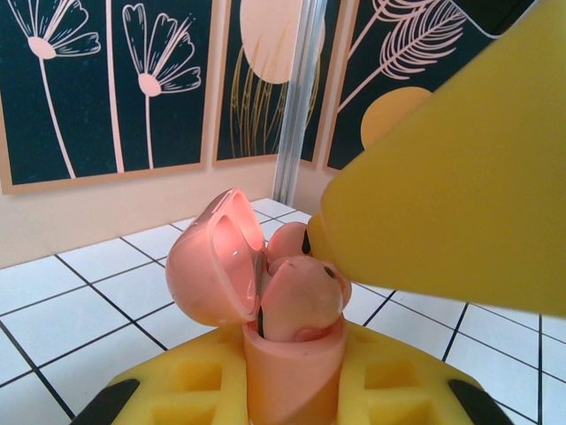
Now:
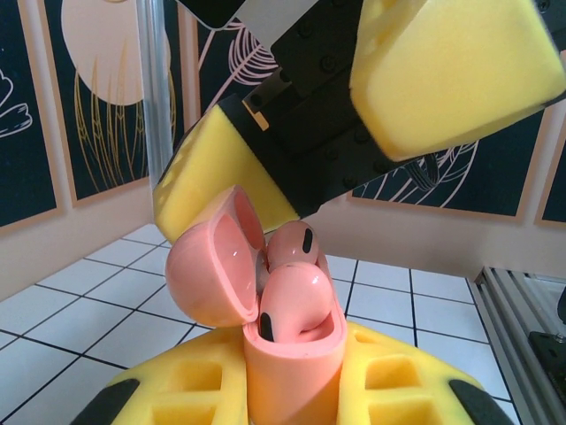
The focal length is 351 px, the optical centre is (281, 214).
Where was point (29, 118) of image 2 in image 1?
[198, 80]
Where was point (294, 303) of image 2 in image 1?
moved
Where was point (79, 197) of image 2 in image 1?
[218, 158]
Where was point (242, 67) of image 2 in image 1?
[393, 60]
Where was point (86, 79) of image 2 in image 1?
[248, 54]
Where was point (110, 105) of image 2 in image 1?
[261, 81]
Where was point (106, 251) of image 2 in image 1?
hidden
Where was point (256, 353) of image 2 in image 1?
moved
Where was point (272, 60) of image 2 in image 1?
[428, 55]
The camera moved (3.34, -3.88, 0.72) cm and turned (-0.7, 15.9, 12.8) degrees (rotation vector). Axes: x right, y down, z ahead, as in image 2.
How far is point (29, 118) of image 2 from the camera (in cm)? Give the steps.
Match in image 1: (198, 80)
Lens distortion: small
Without the rotation = (198, 80) rotated by (0.7, -15.9, -12.8) degrees = (51, 94)
Parallax in y = 94 - 118 = -24 px
Pixels from centre = 94 - 214 = -120 px
Depth = (focal length · move down - pixels from centre · move ahead) / parallax = (351 · (-3.88) - (-120) · 0.72) / (-24) = (-1361.88 - (-86.4)) / (-24) = -1275.48 / (-24) = 53.1 cm
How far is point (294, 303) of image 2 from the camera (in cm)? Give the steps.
Match in image 1: it moved, so can't triangulate
Estimated depth ≈ 6.8 cm
